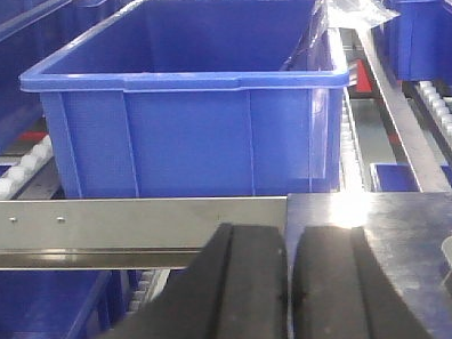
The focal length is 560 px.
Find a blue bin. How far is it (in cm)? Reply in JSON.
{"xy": [175, 99], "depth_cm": 60.0}
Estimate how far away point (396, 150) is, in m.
0.776
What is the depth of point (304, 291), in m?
0.092
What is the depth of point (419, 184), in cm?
65.5
